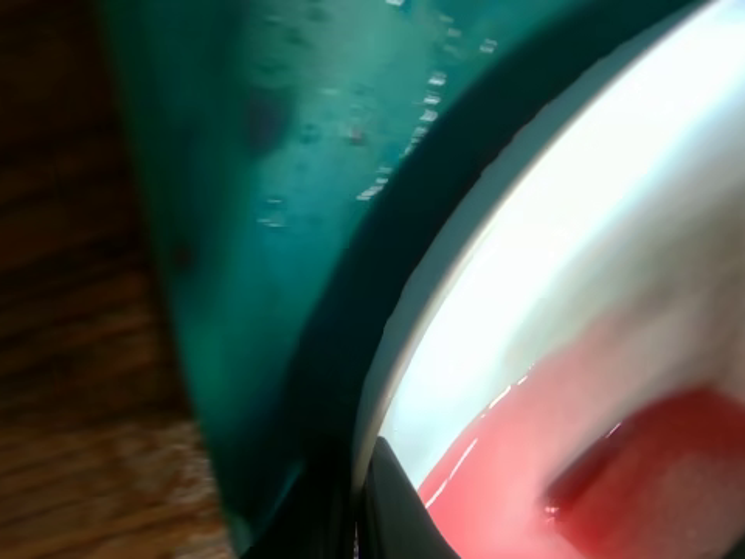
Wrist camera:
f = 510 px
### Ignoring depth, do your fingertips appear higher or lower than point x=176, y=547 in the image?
higher

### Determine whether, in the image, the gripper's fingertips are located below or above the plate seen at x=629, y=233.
below

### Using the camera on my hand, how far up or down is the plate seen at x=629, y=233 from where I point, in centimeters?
up 3.7

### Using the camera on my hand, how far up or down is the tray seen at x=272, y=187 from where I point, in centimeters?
up 5.2

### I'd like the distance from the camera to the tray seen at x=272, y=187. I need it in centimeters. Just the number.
7.5

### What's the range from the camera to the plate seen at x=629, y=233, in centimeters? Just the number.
9.8

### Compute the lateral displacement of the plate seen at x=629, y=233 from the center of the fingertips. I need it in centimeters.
right 5.5

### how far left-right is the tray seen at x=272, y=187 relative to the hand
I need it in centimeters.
left 1.1

